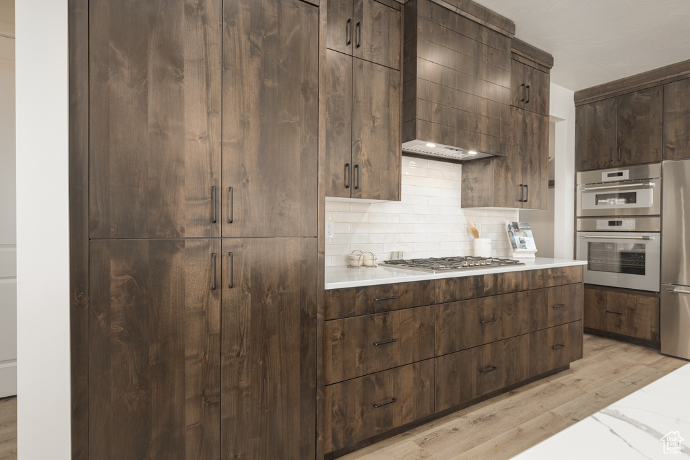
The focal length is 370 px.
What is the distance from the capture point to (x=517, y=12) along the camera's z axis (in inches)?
110

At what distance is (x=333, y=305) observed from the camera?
192 centimetres

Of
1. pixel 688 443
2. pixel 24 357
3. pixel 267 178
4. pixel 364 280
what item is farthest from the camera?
pixel 364 280

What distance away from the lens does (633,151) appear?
3949 millimetres

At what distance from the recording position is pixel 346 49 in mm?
2301

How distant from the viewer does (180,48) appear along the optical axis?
1498mm

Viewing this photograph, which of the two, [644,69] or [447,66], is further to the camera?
[644,69]

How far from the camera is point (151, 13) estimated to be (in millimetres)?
1441

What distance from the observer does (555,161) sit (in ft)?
14.3

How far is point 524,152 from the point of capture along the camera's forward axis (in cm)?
330

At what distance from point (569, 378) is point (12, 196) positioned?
15.0ft

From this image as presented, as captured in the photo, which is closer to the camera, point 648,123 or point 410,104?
point 410,104

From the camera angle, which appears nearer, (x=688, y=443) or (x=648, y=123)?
(x=688, y=443)

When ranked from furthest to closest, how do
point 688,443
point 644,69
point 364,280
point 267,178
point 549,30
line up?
point 644,69, point 549,30, point 364,280, point 267,178, point 688,443

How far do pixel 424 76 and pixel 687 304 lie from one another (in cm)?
343

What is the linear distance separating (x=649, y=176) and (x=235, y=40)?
13.9ft

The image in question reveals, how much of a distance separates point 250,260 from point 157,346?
49 cm

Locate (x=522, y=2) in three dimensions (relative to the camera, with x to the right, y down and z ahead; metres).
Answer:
(1.28, -1.64, 2.67)

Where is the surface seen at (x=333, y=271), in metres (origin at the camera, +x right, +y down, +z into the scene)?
(-0.08, 0.28, 2.46)

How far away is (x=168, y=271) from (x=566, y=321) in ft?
10.3

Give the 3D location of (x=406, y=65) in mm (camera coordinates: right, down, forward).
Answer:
(427, -1139, 2570)

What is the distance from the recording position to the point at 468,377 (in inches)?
97.6

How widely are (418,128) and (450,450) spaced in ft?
6.43
